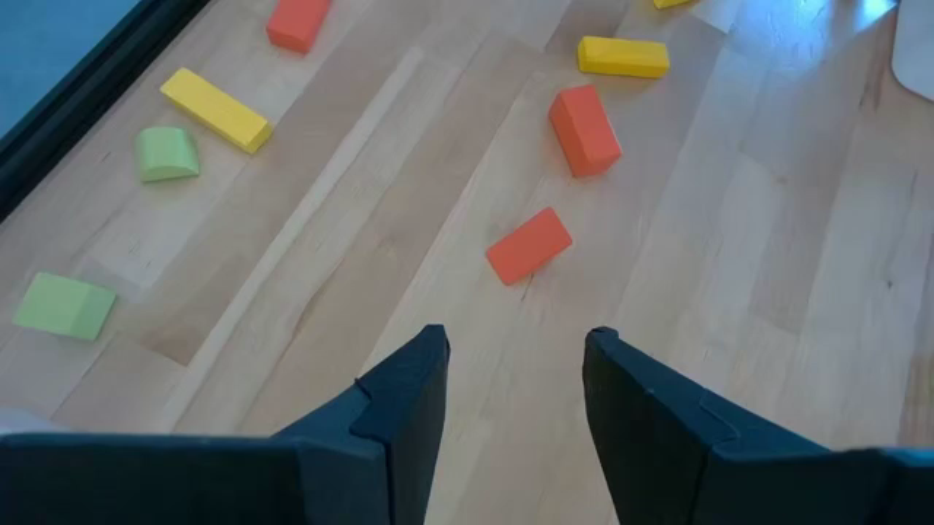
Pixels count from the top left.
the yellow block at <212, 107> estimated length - 76 mm
